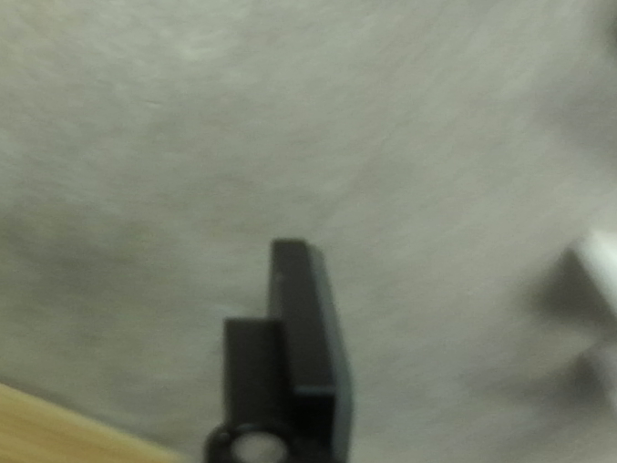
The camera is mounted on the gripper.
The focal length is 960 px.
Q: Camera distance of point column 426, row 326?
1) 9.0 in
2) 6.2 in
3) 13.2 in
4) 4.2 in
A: 3)
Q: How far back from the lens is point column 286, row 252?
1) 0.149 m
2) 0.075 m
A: 1)
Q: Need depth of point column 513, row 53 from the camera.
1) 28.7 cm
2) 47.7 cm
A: 1)
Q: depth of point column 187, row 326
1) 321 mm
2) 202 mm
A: 1)
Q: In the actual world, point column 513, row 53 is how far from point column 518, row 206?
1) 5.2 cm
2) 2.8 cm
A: 1)
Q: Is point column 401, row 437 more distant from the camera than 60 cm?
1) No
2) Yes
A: 1)
